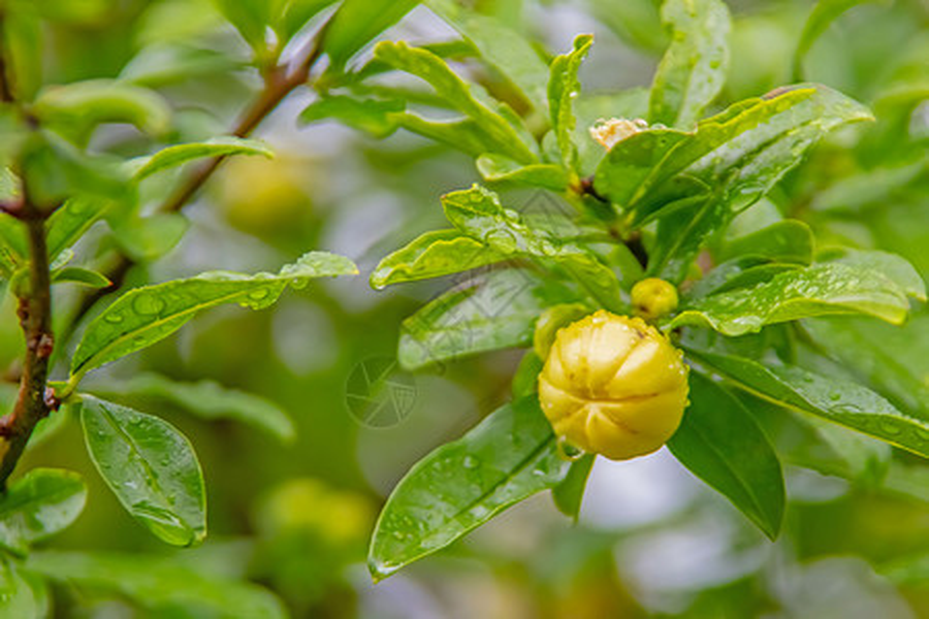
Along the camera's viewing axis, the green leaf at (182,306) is twenty-four centimetres out.
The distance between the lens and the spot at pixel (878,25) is forty centimetres.
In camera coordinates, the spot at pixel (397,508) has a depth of twenty-five centimetres.
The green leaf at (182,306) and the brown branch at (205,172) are eight centimetres apart.
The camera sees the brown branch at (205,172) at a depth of thirty-one centimetres.
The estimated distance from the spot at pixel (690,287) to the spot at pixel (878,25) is seventeen centimetres.
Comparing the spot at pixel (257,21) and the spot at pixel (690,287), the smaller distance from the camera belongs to the spot at pixel (690,287).
